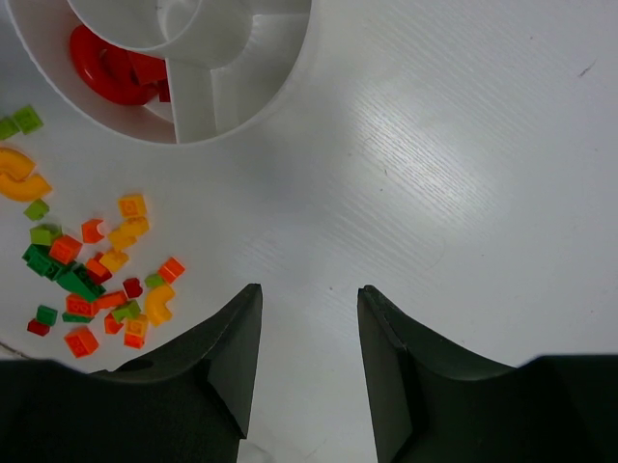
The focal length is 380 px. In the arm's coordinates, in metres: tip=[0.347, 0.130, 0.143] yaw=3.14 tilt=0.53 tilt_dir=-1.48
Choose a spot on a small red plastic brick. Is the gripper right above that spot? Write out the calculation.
Small red plastic brick: pixel (35, 327)
Spot straight below the gripper: (320, 199)
Offset right in the picture ≈ -0.261 m
Offset up in the picture ≈ -0.120 m
Picture right, in the arm's axes = (cos(yaw), sin(yaw)) = (cos(3.14), sin(3.14)) = (-1.000, 0.002)
Picture up, in the arm's axes = (-sin(yaw), cos(yaw)) = (-0.002, -1.000)
Move = offset right * picture right + offset up * picture up = -0.261 * (-1.000, 0.002) + (-0.120) * (-0.002, -1.000) = (0.261, 0.119) m
Goal = tip + move = (0.347, 0.130) + (0.261, 0.119) = (0.608, 0.249) m
Distance to move = sqrt(0.261^2 + 0.119^2) = 0.287 m
Lined up (within 0.02 m)? 0.287 >= 0.02, so no
